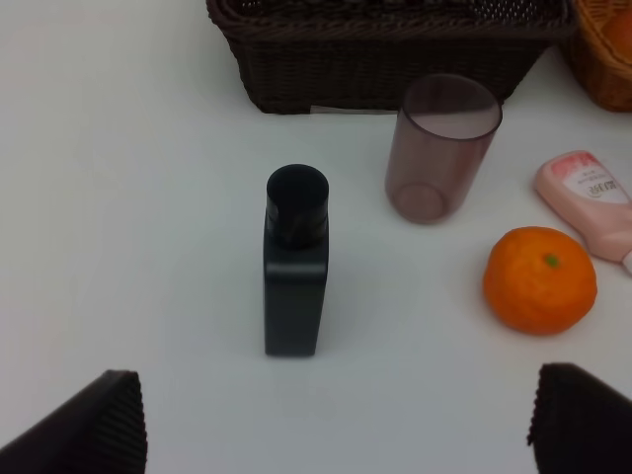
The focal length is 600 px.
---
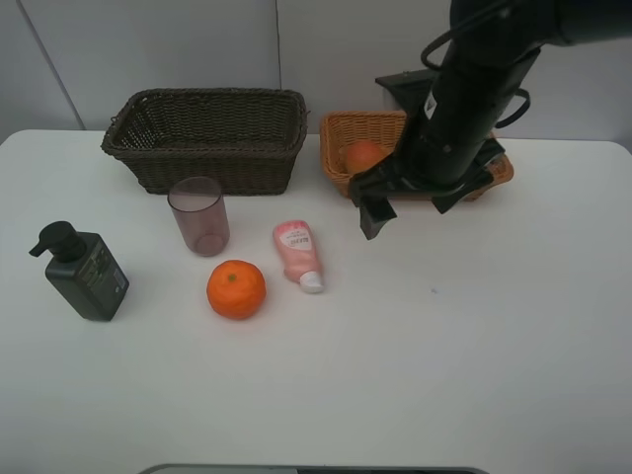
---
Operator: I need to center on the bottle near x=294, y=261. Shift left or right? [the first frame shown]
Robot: left
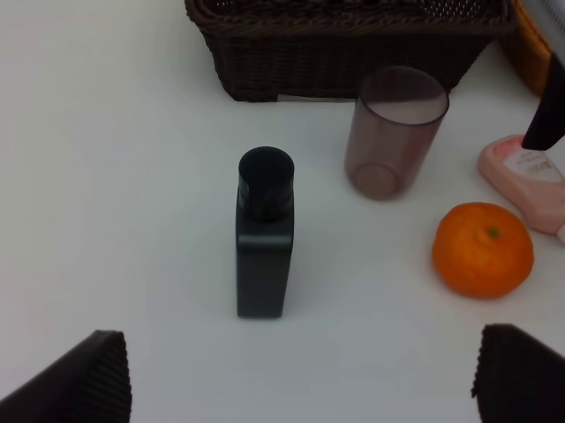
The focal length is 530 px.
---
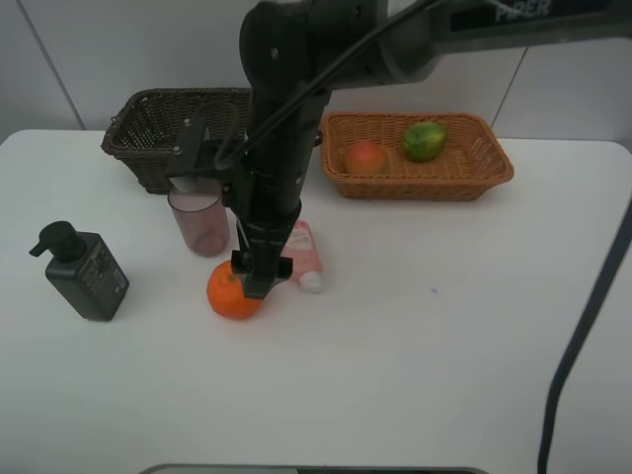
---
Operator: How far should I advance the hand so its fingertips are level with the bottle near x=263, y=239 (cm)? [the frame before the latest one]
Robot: 16.5
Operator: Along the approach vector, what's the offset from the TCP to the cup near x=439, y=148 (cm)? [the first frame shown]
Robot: 27.8
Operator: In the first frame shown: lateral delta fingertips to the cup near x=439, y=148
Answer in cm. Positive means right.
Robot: +7.5
